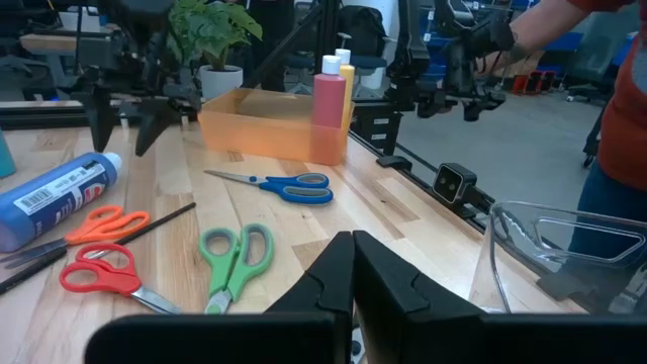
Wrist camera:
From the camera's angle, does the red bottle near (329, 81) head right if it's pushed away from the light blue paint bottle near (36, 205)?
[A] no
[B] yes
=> [B] yes
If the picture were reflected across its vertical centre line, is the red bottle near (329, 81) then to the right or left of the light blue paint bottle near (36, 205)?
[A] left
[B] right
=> [A] left
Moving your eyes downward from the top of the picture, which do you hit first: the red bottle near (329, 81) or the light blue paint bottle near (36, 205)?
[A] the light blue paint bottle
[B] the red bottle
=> [B] the red bottle
